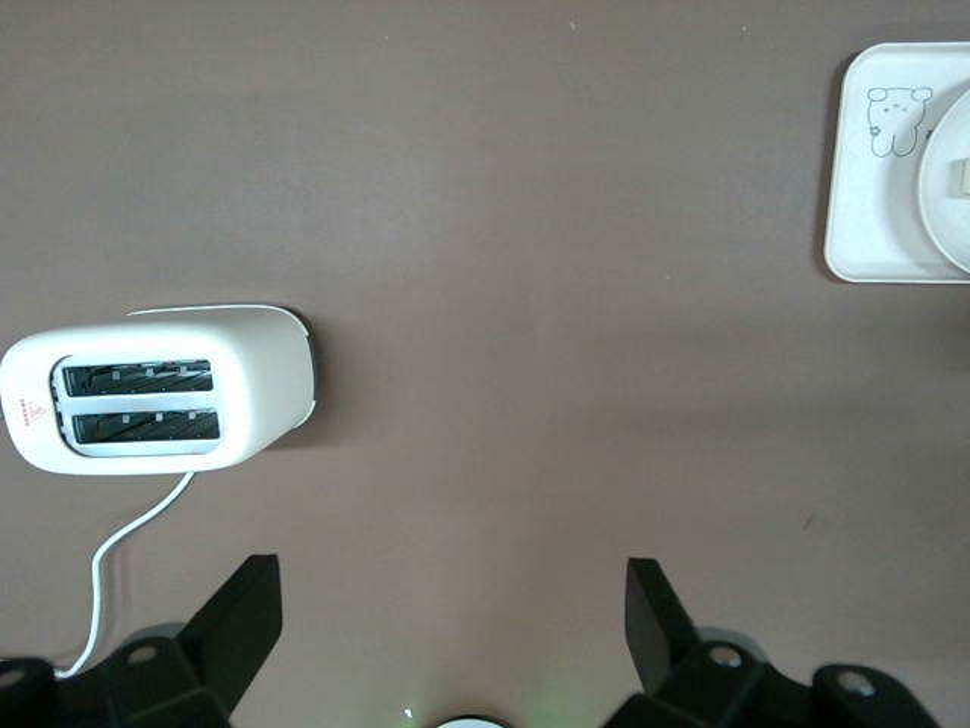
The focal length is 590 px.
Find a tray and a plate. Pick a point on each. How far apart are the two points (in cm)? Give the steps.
Tray: pixel (901, 87), depth: about 55.4 cm
Plate: pixel (944, 205), depth: about 57.4 cm
Gap in the image plane: about 12.1 cm
Depth gap = 57.4 - 55.4 = 2.0 cm
Total distance = sqrt(gap in the image plane^2 + depth gap^2) = sqrt(12.1^2 + 2.0^2) = 12.3 cm
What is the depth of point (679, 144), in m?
0.580
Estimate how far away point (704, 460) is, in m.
0.637
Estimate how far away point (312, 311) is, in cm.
62.5
